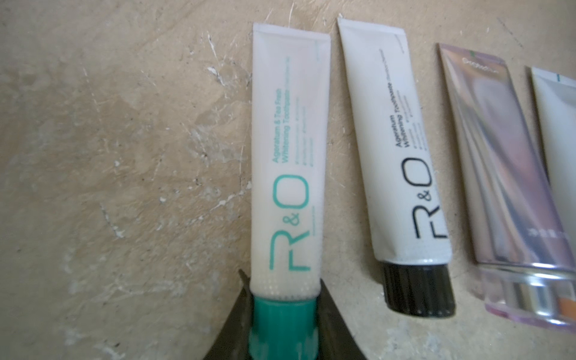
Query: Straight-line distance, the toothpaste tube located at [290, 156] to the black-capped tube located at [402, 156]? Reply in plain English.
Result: The real-world distance between the toothpaste tube located at [290, 156] and the black-capped tube located at [402, 156] is approximately 5.5 cm.
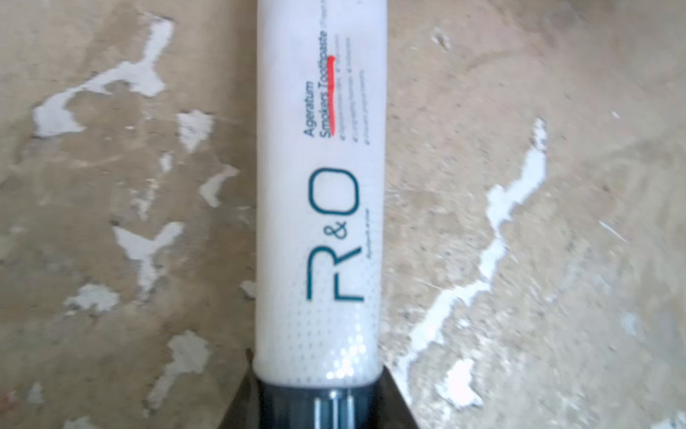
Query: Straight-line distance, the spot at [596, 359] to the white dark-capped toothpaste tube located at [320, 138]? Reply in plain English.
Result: The real-world distance between the spot at [596, 359] and the white dark-capped toothpaste tube located at [320, 138] is approximately 13.2 cm.
